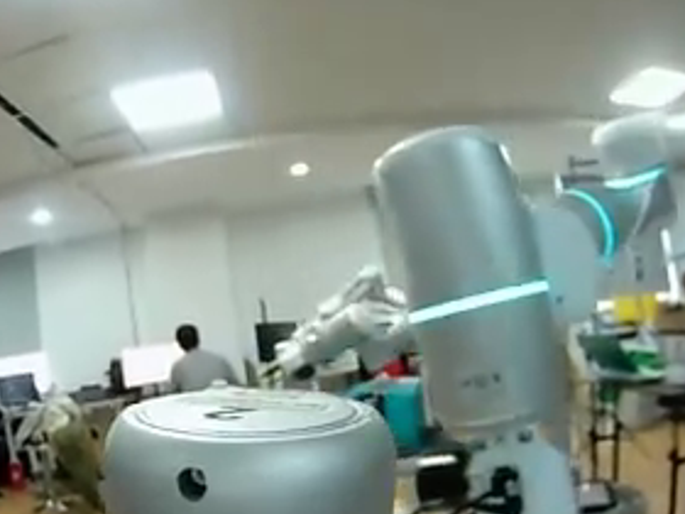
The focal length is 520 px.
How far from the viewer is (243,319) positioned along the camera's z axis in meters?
4.724

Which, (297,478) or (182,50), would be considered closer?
(297,478)

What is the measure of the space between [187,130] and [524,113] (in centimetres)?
273.0

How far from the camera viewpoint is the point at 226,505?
2.49 inches

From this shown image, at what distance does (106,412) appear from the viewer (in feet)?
13.385

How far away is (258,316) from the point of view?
15.574ft

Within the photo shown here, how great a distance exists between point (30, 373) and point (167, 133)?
106.33 inches

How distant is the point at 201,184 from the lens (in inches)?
172.31

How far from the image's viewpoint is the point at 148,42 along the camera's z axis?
2.337 meters

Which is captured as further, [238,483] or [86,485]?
[86,485]

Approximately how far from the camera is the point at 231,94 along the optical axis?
3.143m

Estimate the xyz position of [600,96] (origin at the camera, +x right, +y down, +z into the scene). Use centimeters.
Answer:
(213.8, -137.5, 375.8)

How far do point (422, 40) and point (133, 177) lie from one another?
242.3 centimetres

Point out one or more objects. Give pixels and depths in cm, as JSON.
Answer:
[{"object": "probe", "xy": [250, 476], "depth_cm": 6.5}]

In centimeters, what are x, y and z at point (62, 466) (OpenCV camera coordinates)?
(-192.8, 141.8, 299.5)

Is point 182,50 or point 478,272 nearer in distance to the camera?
point 478,272

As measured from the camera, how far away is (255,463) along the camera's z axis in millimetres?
66

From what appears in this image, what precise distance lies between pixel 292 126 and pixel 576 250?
363.6cm
